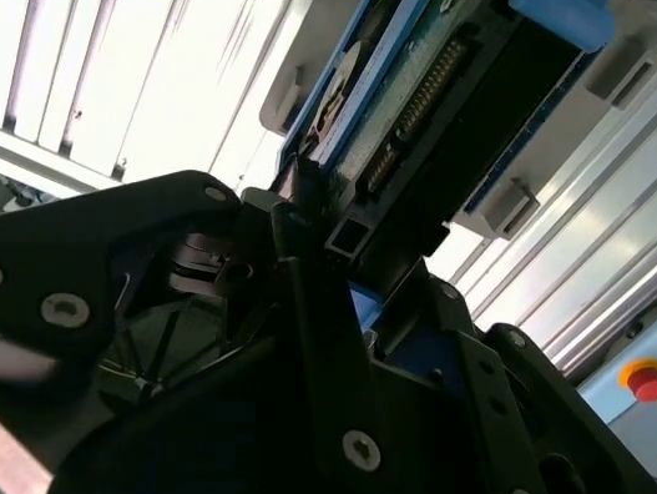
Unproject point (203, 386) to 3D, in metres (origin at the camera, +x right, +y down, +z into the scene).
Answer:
(-0.018, 0.020, 0.071)

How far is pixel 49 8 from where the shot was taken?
11.92 inches

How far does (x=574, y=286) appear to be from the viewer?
429 millimetres

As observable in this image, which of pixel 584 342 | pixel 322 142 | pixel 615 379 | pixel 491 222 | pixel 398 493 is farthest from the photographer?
pixel 584 342

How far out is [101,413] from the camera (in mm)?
66

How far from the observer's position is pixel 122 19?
0.307 metres

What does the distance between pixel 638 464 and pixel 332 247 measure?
7.3 cm

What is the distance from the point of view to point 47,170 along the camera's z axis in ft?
1.196

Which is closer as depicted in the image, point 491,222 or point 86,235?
point 86,235

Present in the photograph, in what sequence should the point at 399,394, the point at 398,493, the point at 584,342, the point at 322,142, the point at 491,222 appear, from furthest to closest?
the point at 584,342 > the point at 491,222 > the point at 322,142 > the point at 399,394 > the point at 398,493

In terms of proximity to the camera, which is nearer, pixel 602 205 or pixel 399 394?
pixel 399 394

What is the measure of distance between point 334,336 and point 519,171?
0.316 metres

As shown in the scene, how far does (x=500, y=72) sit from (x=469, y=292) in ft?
1.165

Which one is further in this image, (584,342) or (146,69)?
(584,342)

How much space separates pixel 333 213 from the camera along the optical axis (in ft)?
0.386

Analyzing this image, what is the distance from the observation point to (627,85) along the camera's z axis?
308 mm

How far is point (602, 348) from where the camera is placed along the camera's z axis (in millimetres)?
466

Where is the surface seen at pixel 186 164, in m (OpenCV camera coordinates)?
(-0.105, -0.062, 0.363)

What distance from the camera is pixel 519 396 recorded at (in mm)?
108

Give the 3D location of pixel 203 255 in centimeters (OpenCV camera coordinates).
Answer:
(-2.7, 0.2, 10.6)

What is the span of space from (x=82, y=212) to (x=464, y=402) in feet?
0.244

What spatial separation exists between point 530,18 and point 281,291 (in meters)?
0.067

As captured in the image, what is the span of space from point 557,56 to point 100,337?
0.092 metres
